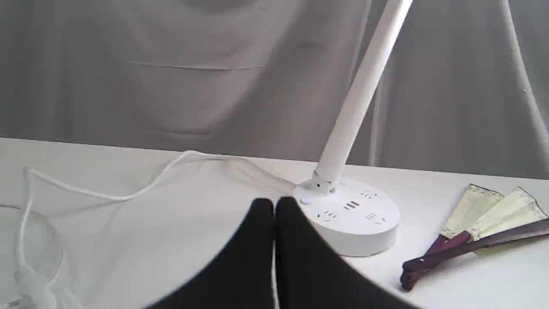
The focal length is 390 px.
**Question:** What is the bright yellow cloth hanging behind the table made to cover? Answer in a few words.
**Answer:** The cloth is grey, not yellow.

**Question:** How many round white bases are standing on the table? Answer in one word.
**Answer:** One

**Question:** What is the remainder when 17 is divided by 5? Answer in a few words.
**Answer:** The remainder is 2.

**Question:** Is point [409, 166] in front of the lamp near [356, 223], as seen from the camera? Answer yes or no.
**Answer:** No.

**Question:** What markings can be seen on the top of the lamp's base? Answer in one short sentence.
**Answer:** It has small grey markings on it.

**Question:** Find how much deeper point [282, 75] is than point [170, 199] in this image. Reply in plain English.
**Answer:** Point [282, 75] is farther by 82.0 centimetres.

